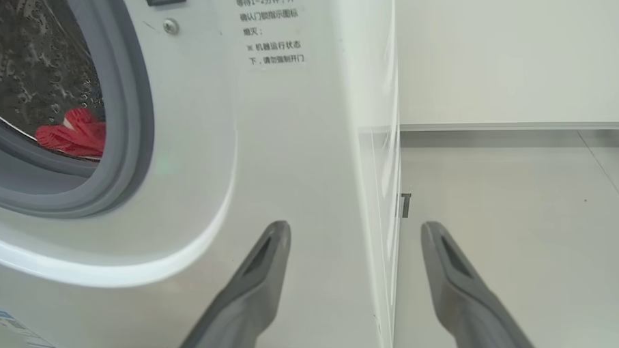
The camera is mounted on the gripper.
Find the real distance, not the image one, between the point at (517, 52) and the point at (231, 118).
65.7 centimetres
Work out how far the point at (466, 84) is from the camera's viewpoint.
70.0 centimetres
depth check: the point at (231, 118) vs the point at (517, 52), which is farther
the point at (517, 52)
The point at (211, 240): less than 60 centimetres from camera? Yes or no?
yes
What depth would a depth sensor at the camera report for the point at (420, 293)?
48.8 centimetres
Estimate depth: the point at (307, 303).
28.0 centimetres
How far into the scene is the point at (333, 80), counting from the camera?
16.3 centimetres
